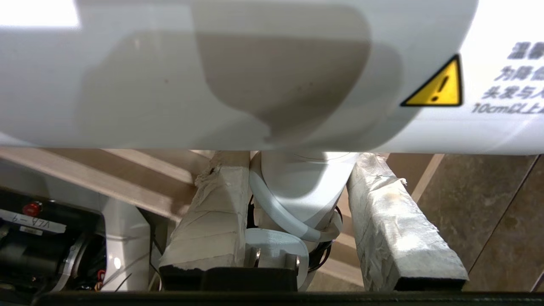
| distance from camera to point (506, 243) (cm) | 36.8 |
| point (460, 197) distance to camera (cm) | 46.9 |
| point (148, 195) range from camera (cm) | 33.6 |
| point (136, 264) range from camera (cm) | 61.0 |
| camera depth of point (493, 236) (cm) | 38.7 |
| depth at point (47, 192) (cm) | 55.1 |
| point (41, 184) z distance from camera (cm) | 53.8 |
| distance from point (148, 195) to point (136, 264) (cm) | 37.0 |
